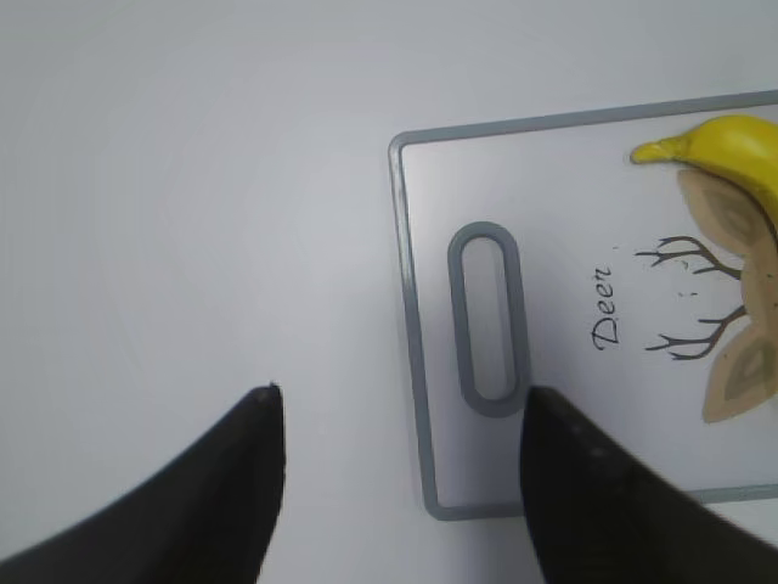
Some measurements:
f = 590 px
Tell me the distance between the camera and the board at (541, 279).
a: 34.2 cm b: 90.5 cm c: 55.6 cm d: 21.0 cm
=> a
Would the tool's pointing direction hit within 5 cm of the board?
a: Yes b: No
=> b
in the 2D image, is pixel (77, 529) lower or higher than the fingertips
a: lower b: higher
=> a
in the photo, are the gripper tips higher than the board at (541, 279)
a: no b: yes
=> a
